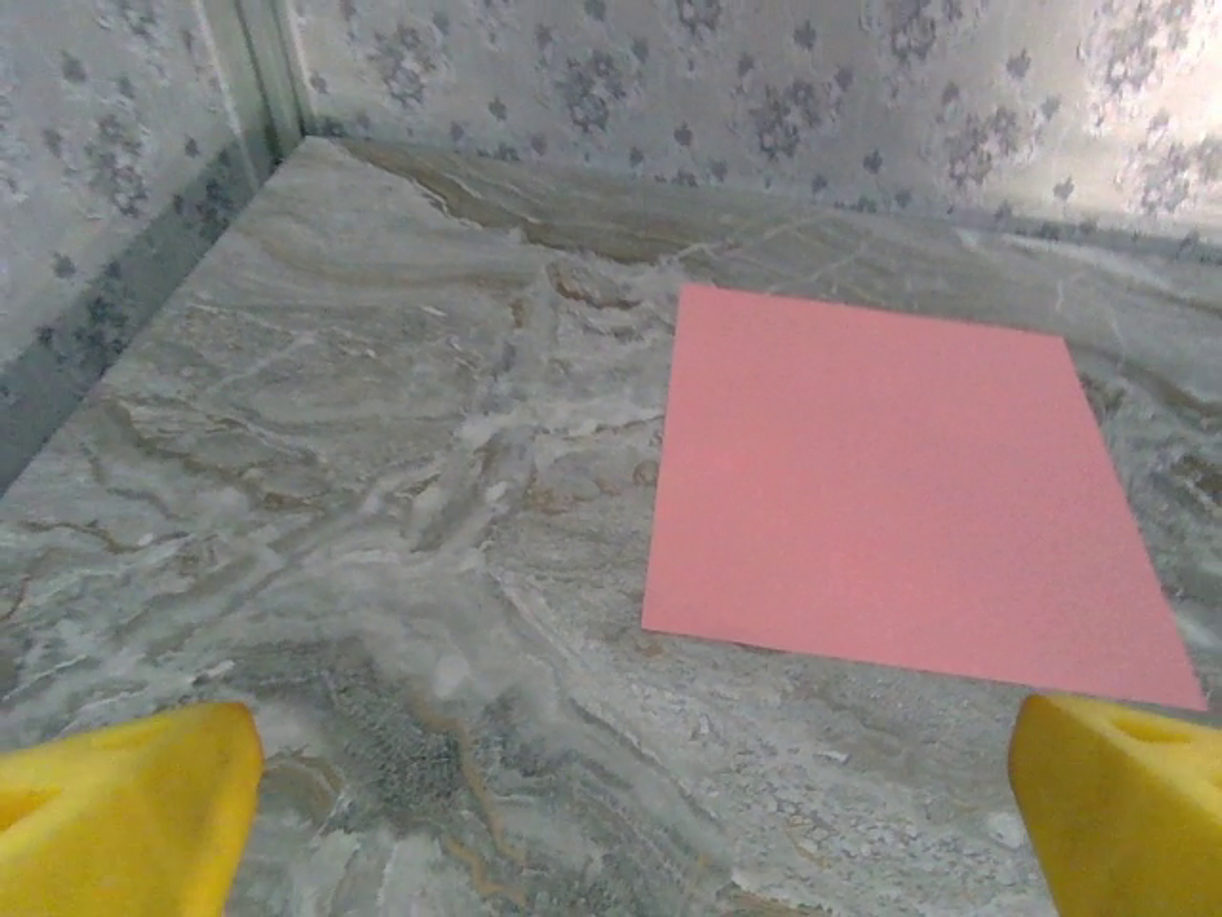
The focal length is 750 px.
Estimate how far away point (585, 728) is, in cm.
23.7
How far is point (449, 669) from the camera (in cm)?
24.6
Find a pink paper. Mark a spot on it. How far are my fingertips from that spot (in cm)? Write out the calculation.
Where the fingertips would meet: at (631, 741), depth ≈ 9.3 cm
Pink paper: at (888, 488), depth ≈ 30.9 cm
Forward = object depth - fingertip depth = 30.9 - 9.3 = 21.6 cm
Right of the fingertips ≈ 10.9 cm
Down from the fingertips ≈ -2.3 cm
Distance = √(forward² + right² + down²) = √(21.6² + 10.9² + (-2.3)²) = 24.3 cm
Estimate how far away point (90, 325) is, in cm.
36.7
